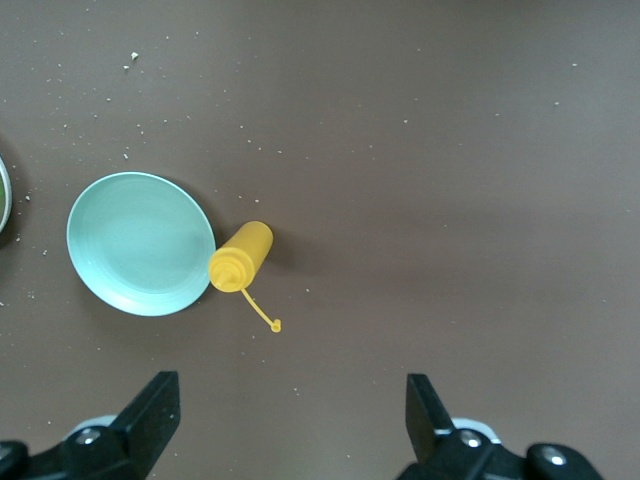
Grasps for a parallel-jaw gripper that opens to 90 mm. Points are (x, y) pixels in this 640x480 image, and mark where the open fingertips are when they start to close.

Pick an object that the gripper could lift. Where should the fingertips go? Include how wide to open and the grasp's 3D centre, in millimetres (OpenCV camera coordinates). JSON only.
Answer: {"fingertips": [[205, 266], [265, 270]], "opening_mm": 64, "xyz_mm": [-92, 28, 410]}

